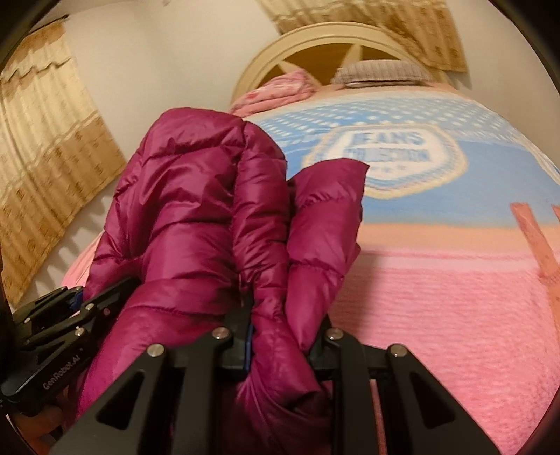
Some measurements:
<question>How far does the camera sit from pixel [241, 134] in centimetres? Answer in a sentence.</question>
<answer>The distance from the camera to pixel [241, 134] is 12.4 cm.</answer>
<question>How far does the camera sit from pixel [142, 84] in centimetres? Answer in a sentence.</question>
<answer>The distance from the camera to pixel [142, 84] is 135.9 cm.</answer>
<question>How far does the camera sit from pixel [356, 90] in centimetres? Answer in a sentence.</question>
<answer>The distance from the camera to pixel [356, 90] is 91.6 cm.</answer>
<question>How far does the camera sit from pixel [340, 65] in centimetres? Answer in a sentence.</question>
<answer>The distance from the camera to pixel [340, 65] is 113.2 cm.</answer>
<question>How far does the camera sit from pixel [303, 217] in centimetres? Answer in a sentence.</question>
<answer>The distance from the camera to pixel [303, 217] is 11.2 cm.</answer>
